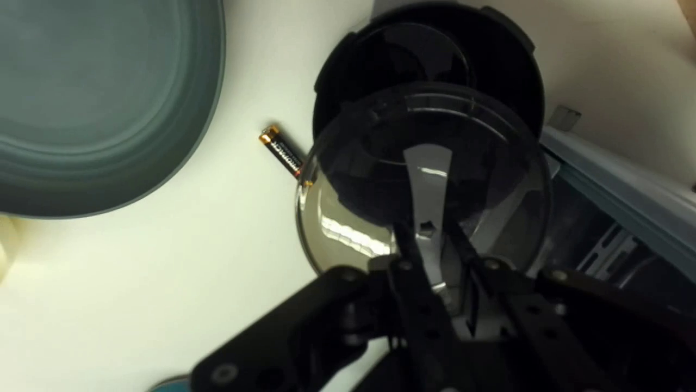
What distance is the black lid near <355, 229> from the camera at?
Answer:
around 7.3 in
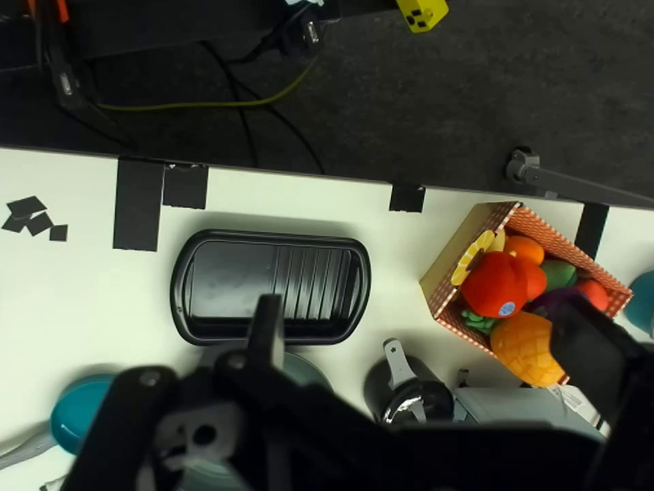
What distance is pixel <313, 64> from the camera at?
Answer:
around 51.2 in
